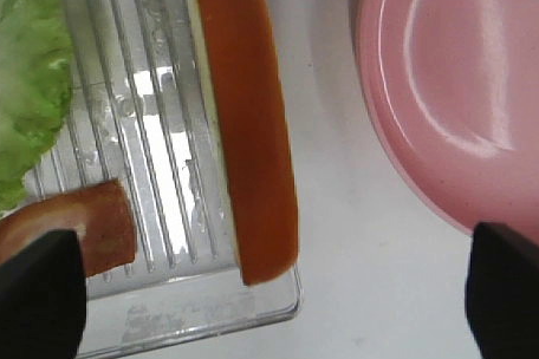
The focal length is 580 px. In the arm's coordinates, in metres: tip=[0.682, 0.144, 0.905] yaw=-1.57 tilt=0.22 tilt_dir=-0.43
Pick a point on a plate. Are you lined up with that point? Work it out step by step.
Plate: at (505, 27)
Spot straight below the gripper: (256, 205)
Offset right in the picture ≈ 0.134 m
Offset up in the picture ≈ 0.048 m
Picture right, in the arm's axes = (cos(yaw), sin(yaw)) = (cos(-1.57), sin(-1.57)) = (0.001, -1.000)
Picture up, in the arm's axes = (-sin(yaw), cos(yaw)) = (1.000, 0.001)
Move = offset right × picture right + offset up × picture up = 0.134 × (0.001, -1.000) + 0.048 × (1.000, 0.001) = (0.048, -0.134) m
New position = tip + move = (0.682, 0.144) + (0.048, -0.134) = (0.730, 0.010) m
Distance to move = √(0.048² + (-0.134)²) = 0.142 m
Lined up (within 0.02 m)? 0.142 ≥ 0.02, so no
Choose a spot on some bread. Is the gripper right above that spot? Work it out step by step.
Bread: at (236, 60)
Spot straight below the gripper: (256, 205)
Offset right in the picture ≈ -0.006 m
Offset up in the picture ≈ 0.040 m
Picture right, in the arm's axes = (cos(yaw), sin(yaw)) = (cos(-1.57), sin(-1.57)) = (0.001, -1.000)
Picture up, in the arm's axes = (-sin(yaw), cos(yaw)) = (1.000, 0.001)
Move = offset right × picture right + offset up × picture up = -0.006 × (0.001, -1.000) + 0.040 × (1.000, 0.001) = (0.040, 0.006) m
New position = tip + move = (0.682, 0.144) + (0.040, 0.006) = (0.722, 0.150) m
Distance to move = √(0.040² + 0.006²) = 0.040 m
Lined up (within 0.02 m)? 0.040 ≥ 0.02, so no
